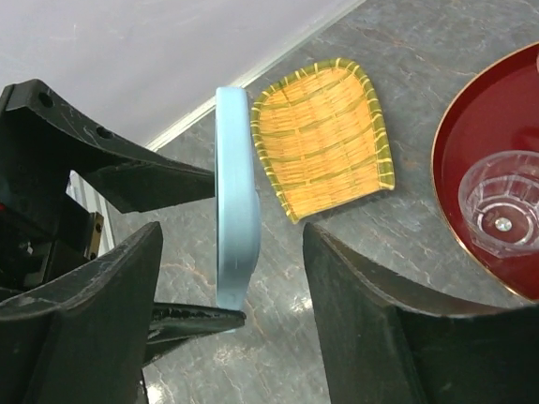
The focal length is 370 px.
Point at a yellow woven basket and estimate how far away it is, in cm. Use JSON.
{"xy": [319, 131], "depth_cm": 49.9}
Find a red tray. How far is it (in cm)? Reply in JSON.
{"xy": [492, 117], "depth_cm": 40.8}
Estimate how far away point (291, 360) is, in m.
0.414
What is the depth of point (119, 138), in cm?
20.2
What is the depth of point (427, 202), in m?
0.409
